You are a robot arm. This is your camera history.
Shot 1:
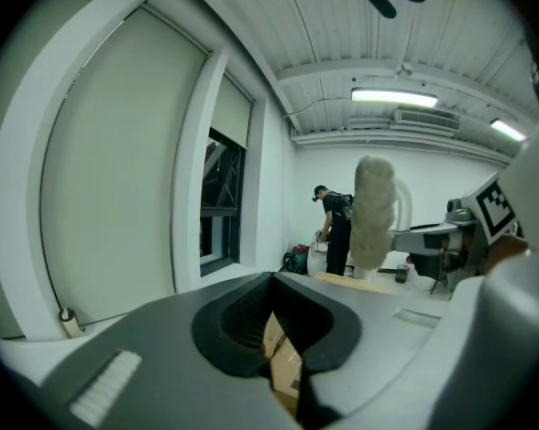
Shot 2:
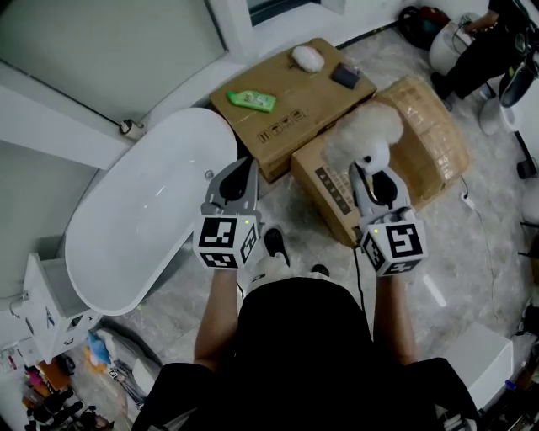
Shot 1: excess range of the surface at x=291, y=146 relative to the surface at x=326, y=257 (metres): 0.35
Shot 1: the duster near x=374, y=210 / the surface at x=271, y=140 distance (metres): 1.88
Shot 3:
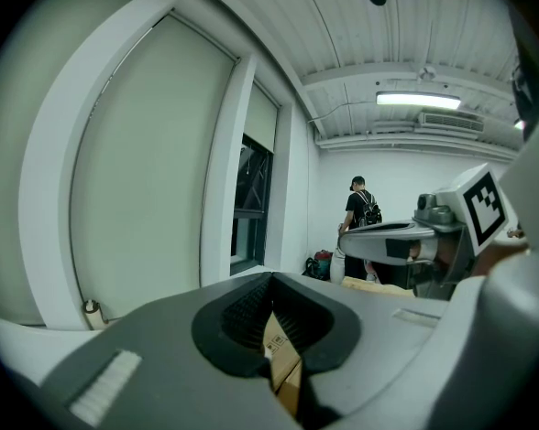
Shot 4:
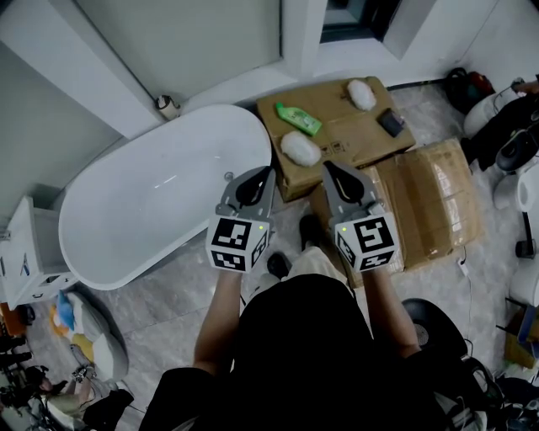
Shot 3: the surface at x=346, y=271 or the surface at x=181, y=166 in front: surface at x=181, y=166
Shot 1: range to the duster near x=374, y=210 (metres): 0.17
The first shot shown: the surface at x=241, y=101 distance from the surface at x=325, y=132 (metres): 1.66
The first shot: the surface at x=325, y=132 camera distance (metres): 2.24
